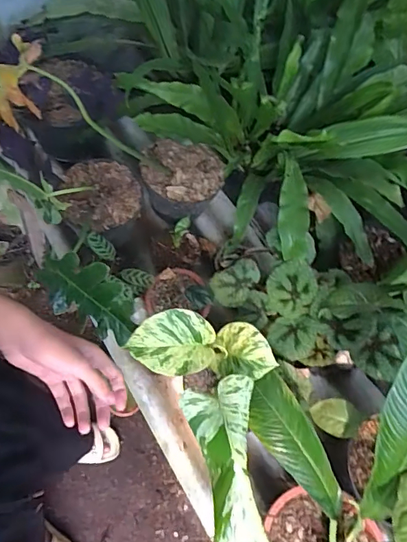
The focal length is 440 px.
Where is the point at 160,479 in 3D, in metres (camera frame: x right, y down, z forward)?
(-0.130, 0.603, 1.303)

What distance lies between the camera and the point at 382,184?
28.06 inches

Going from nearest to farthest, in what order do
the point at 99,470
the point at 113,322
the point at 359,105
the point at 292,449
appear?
the point at 292,449
the point at 113,322
the point at 359,105
the point at 99,470

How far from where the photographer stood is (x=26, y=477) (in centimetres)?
51.0

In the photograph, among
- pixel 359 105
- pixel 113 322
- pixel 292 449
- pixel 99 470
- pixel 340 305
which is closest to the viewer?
pixel 292 449

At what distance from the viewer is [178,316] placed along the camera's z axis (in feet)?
1.96

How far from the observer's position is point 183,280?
31.43 inches

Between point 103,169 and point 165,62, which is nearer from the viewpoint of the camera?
point 165,62

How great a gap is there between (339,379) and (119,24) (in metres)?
0.83

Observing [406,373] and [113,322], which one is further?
[113,322]

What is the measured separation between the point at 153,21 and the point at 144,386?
714mm

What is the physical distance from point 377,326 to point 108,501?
95.2 centimetres

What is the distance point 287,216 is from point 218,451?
1.168 ft

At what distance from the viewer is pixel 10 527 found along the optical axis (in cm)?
47.6

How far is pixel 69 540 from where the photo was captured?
3.955 ft

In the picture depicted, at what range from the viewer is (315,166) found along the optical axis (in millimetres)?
798

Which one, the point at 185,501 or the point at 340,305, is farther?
the point at 185,501

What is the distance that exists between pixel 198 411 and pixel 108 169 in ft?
1.68

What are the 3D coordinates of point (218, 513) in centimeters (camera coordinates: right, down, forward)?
(1.5, 29.0, 54.4)

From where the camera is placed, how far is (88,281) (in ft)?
2.02

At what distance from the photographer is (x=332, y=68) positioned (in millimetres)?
902

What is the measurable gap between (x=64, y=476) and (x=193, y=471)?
2.192 ft

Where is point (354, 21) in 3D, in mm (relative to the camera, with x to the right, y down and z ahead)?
(286, -480, 862)
